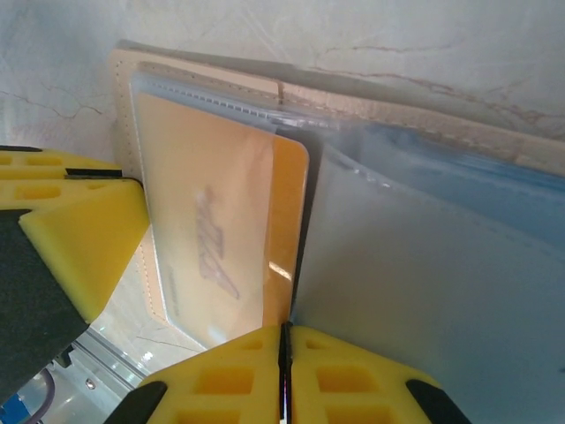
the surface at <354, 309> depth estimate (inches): 3
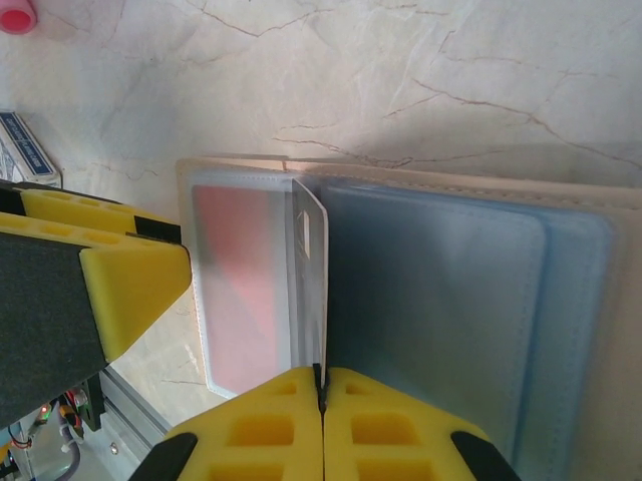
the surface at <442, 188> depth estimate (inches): 4
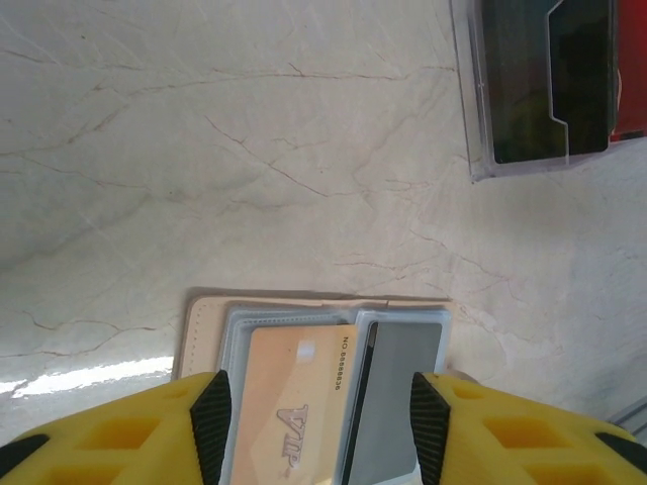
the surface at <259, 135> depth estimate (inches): 6
